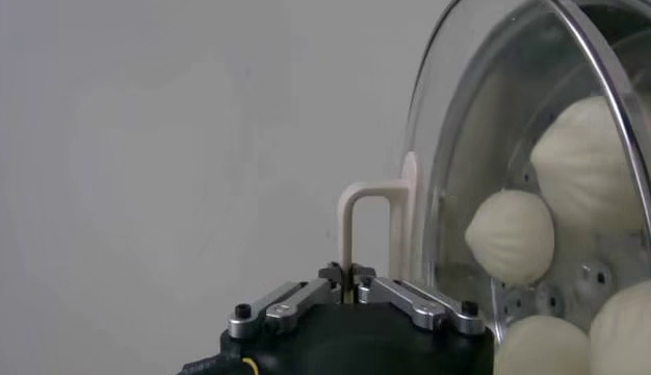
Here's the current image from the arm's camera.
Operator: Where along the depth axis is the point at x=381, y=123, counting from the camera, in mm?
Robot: About 503 millimeters
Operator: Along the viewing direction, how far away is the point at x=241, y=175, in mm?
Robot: About 514 millimeters
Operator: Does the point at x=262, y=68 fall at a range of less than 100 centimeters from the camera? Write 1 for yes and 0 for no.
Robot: 1
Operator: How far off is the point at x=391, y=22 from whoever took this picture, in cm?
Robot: About 48.7 centimeters
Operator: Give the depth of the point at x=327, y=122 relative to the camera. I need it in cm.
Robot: About 50.4 centimeters
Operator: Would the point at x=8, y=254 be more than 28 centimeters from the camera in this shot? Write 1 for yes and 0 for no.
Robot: 1
